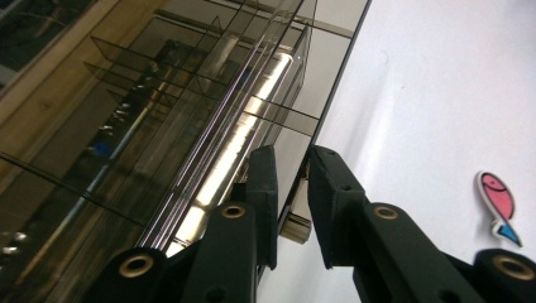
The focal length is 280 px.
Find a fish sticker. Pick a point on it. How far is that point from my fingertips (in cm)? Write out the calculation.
Where the fingertips would meet: at (291, 169), depth ≈ 11.4 cm
Fish sticker: at (496, 193), depth ≈ 19.9 cm
Ahead = object depth - fingertip depth = 19.9 - 11.4 = 8.5 cm
Right of the fingertips ≈ 15.7 cm
Down from the fingertips ≈ 2.3 cm
Distance = √(ahead² + right² + down²) = √(8.5² + 15.7² + 2.3²) = 18.0 cm
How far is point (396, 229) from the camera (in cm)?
6.4
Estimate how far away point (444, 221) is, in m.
0.197
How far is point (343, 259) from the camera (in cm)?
7.9
